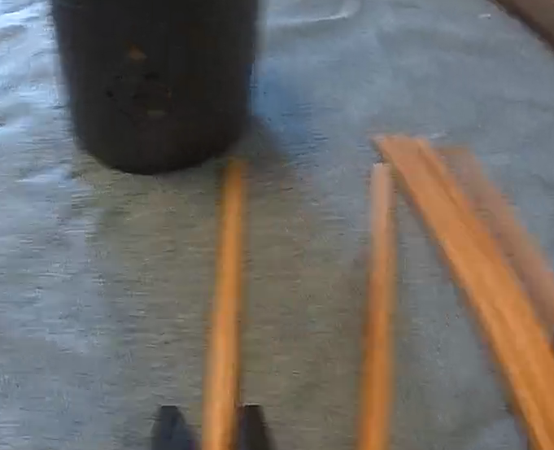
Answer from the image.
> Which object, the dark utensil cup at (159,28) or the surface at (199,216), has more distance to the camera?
the surface at (199,216)
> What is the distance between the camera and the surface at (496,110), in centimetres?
approx. 23.1 cm
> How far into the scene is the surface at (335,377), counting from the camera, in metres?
approx. 0.134 m
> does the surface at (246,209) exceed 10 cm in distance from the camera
yes
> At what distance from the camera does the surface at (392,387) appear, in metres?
approx. 0.134 m
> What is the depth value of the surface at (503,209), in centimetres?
approx. 18.4 cm
